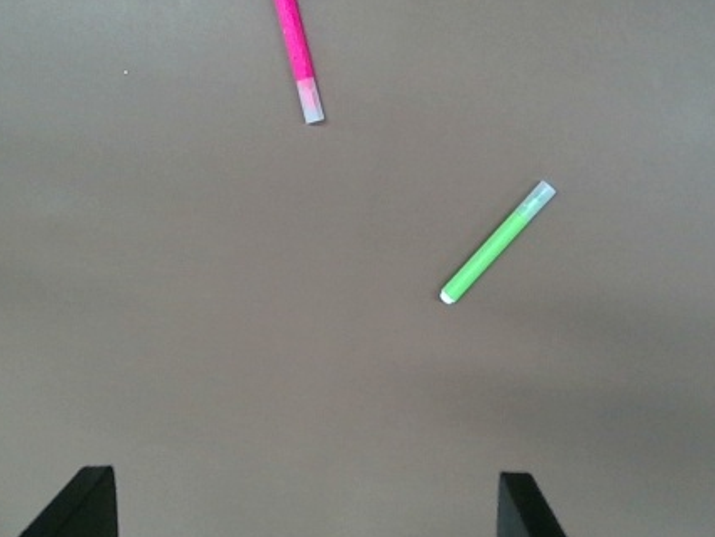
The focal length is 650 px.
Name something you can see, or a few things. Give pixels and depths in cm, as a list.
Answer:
- slim green pen (497, 242): 54.8 cm
- slim pink pen (292, 37): 52.0 cm
- brown desk (621, 12): 50.9 cm

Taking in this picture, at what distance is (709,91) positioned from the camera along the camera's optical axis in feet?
1.71

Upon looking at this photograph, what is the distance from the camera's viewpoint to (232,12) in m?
0.53

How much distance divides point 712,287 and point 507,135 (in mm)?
224

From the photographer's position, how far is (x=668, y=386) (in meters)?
0.58

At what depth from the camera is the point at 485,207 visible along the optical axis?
1.814ft

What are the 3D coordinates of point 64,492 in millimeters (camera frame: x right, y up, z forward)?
(-61, -47, 136)

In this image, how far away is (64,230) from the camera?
1.893 ft

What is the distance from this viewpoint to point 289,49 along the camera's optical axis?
0.52 m

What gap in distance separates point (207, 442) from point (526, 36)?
0.46 meters

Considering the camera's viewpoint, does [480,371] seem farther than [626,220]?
Yes

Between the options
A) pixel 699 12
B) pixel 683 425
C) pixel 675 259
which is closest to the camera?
pixel 699 12

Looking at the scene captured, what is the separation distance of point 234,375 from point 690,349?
0.41 meters

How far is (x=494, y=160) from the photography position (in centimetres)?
54.3

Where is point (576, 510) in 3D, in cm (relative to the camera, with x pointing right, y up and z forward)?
(20.8, -23.0, 61.9)

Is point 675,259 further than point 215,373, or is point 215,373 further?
point 215,373

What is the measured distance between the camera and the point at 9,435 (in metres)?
0.63

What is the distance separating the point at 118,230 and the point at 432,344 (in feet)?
0.98
